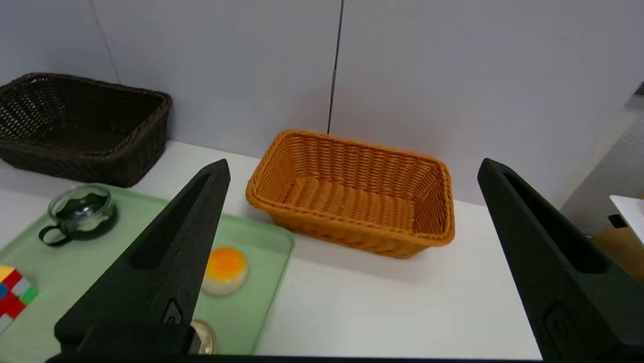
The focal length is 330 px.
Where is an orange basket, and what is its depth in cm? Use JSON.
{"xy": [358, 194], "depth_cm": 57.7}
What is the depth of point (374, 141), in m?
0.569
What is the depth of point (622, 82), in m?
0.430
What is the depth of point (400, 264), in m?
0.489
